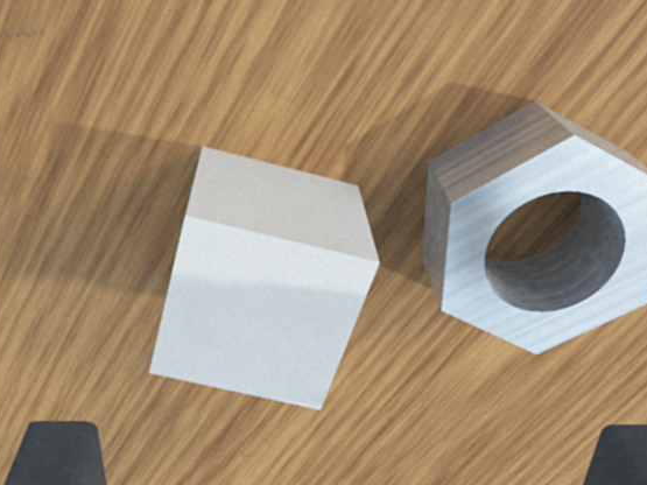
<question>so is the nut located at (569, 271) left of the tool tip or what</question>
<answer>no</answer>
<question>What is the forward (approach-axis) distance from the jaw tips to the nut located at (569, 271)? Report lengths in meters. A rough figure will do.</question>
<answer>0.04 m</answer>
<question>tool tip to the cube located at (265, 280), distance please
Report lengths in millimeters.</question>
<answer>28 mm</answer>
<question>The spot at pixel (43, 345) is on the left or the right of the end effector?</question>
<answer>left</answer>
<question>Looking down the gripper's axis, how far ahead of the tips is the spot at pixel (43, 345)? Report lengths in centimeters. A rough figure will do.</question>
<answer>5 cm</answer>
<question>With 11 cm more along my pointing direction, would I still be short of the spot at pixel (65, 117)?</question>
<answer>no</answer>
